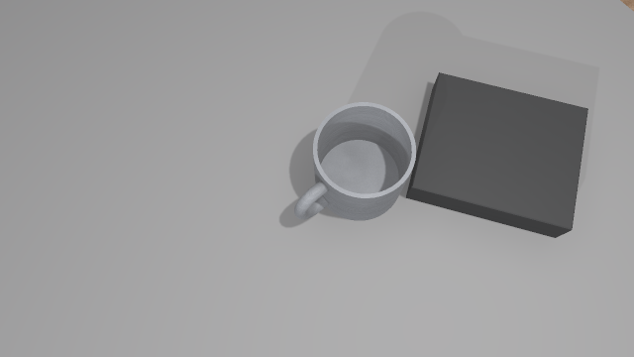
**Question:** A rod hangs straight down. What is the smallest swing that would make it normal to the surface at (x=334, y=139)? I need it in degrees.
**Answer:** 89

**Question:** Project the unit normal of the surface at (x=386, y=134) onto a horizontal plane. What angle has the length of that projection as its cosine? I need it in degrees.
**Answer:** 0

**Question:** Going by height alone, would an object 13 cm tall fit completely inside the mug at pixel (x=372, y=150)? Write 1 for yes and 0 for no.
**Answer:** 0

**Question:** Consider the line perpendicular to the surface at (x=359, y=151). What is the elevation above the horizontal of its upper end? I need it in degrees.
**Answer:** 90

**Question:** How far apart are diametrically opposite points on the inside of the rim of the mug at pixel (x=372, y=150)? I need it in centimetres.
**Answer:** 7

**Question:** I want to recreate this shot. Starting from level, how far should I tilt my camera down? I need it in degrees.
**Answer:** 71

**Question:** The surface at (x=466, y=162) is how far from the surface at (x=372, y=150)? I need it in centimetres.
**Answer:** 8

